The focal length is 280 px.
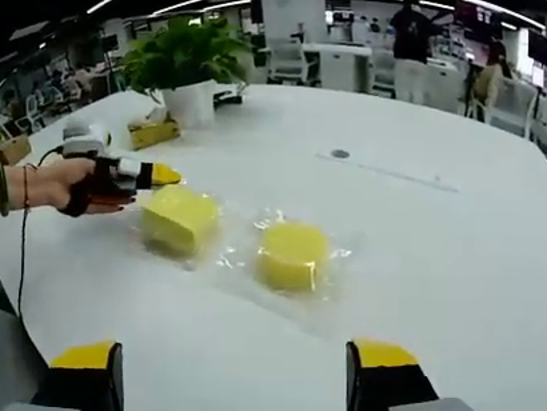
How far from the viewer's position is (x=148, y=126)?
2.154 feet

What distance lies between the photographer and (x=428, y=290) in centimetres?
29.2

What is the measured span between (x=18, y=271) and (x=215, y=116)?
2.281 feet

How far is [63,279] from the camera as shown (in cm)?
31.6

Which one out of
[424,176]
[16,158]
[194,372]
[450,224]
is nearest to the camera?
[194,372]

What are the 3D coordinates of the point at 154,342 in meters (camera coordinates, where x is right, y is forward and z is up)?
(-0.122, 0.251, -0.143)

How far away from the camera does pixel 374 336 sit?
0.826ft

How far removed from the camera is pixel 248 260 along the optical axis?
1.135 feet

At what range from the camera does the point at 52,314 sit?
265 mm

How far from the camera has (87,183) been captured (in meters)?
0.320

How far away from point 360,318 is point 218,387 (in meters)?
0.160

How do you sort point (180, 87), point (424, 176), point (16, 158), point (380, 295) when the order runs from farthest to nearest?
point (16, 158), point (180, 87), point (424, 176), point (380, 295)

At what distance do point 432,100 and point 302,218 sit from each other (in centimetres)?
285.1

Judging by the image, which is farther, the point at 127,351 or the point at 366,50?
the point at 366,50

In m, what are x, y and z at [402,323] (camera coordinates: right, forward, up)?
(0.142, 0.261, -0.122)

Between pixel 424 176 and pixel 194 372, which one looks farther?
pixel 424 176

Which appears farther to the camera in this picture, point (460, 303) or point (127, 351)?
point (460, 303)

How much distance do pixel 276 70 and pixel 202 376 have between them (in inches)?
140.13

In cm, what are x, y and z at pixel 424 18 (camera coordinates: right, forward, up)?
(150.0, 194.6, 176.8)

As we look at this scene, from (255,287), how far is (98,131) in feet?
1.038

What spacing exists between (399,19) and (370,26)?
3.040 meters

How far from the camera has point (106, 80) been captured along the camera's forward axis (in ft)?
13.741

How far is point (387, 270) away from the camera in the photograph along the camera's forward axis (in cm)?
32.3
